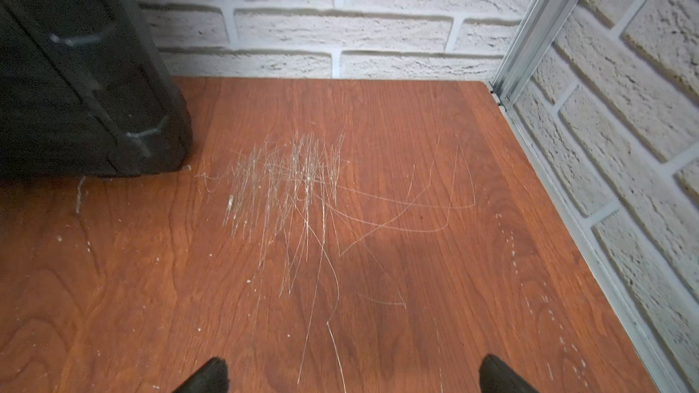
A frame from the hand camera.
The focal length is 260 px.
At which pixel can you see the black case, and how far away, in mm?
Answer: (79, 99), 175 millimeters
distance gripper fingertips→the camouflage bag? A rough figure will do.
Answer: No camouflage bag in this image.
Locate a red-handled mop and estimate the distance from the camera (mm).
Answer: Red-handled mop not visible.
